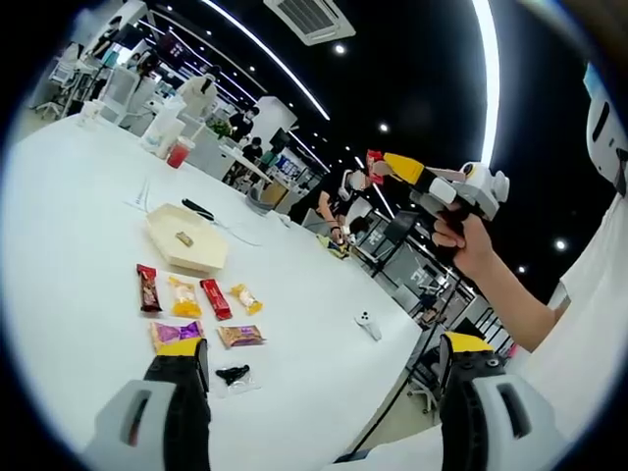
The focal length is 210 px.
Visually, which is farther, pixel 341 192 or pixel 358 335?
pixel 341 192

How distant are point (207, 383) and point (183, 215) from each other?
476 millimetres

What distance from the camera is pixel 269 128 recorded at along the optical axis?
16.310ft

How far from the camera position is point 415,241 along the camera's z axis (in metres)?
6.040

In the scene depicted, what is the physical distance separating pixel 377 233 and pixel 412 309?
2.585 metres

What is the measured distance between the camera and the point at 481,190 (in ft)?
0.673

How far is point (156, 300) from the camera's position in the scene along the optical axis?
0.215 metres

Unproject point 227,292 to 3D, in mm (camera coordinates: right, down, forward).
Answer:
(-188, 102, 379)

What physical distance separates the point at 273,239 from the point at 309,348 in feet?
1.790

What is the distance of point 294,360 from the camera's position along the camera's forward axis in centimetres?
34.8

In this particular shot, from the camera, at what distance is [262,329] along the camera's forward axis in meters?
0.365

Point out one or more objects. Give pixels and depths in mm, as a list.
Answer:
- cream container (159, 222): 353 mm
- brown bar (147, 287): 216 mm
- red drink cup (180, 153): 649 mm
- purple packet (175, 334): 199 mm
- red packet (373, 156): 236 mm
- red bar (216, 299): 323 mm

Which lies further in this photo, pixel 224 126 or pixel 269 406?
pixel 224 126

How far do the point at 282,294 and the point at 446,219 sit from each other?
44.0cm

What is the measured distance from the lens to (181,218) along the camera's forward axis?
42.9 cm

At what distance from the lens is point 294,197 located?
4931mm

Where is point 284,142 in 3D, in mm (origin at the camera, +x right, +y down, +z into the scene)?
(-706, -1923, 3660)

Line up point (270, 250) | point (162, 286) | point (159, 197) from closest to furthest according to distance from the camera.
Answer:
point (162, 286), point (159, 197), point (270, 250)
